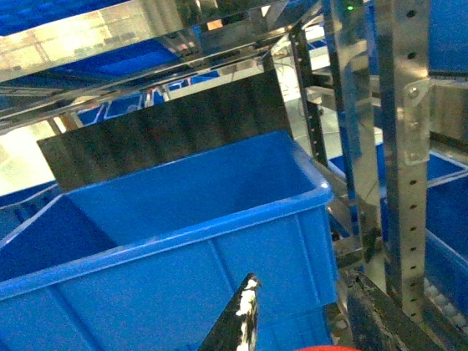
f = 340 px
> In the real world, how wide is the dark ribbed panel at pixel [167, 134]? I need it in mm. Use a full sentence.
For the dark ribbed panel at pixel [167, 134], the width is 108 mm.
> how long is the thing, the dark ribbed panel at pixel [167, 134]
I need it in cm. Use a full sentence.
The maximum extent of the dark ribbed panel at pixel [167, 134] is roughly 47.6 cm.
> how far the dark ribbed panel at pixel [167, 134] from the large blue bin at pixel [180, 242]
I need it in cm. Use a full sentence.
The distance separating the dark ribbed panel at pixel [167, 134] and the large blue bin at pixel [180, 242] is roughly 37.1 cm.
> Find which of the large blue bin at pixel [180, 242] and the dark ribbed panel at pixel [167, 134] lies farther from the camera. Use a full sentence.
Checking the large blue bin at pixel [180, 242] against the dark ribbed panel at pixel [167, 134], the farther from the camera turns out to be the dark ribbed panel.
